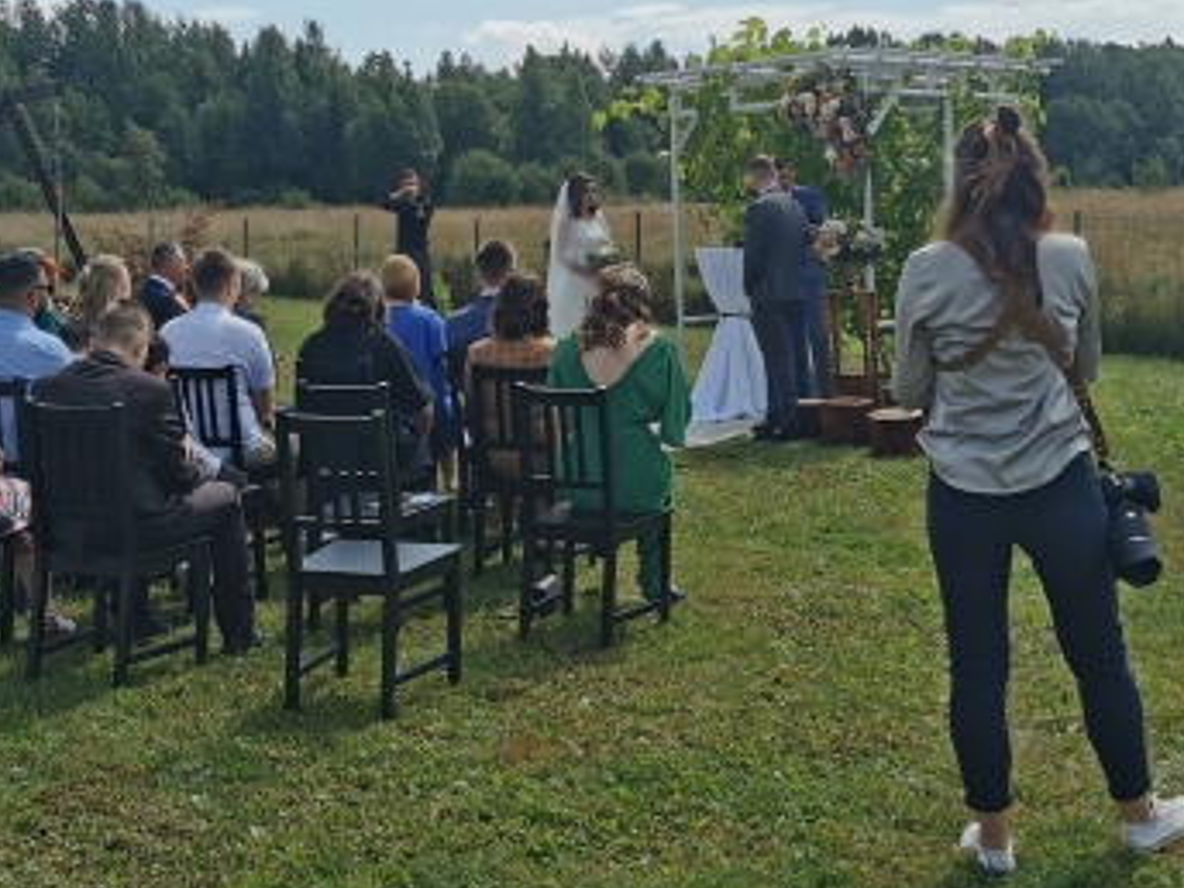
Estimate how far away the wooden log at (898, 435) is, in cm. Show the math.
Edge pixels: (867, 419), (923, 419)
Actual span ≈ 32.5 cm
Span in the image = 923 - 867 = 56 px
Focal length ≈ 1690 px
Depth = focal length · actual span / span in the image = 1690 · 32.5 / 56 = 980.8 cm
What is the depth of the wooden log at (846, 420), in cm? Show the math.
Edge pixels: (819, 405), (874, 405)
Actual span ≈ 33.5 cm
Span in the image = 874 - 819 = 55 px
Depth = focal length · actual span / span in the image = 1690 · 33.5 / 55 = 1029.4 cm
